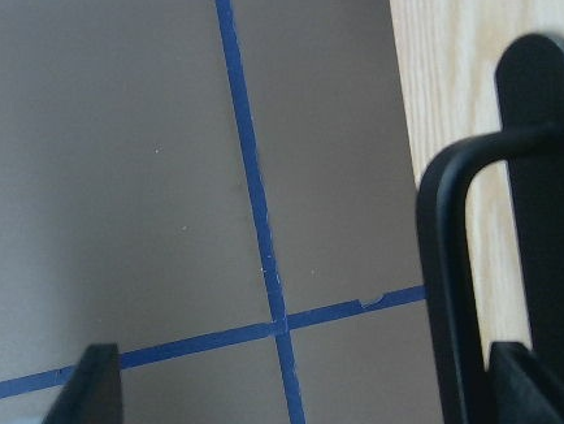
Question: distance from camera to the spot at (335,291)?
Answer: 15.0 inches

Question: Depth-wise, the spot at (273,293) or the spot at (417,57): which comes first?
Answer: The spot at (417,57)

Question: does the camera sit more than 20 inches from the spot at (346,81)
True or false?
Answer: False

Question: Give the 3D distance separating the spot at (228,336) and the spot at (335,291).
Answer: 2.8 inches

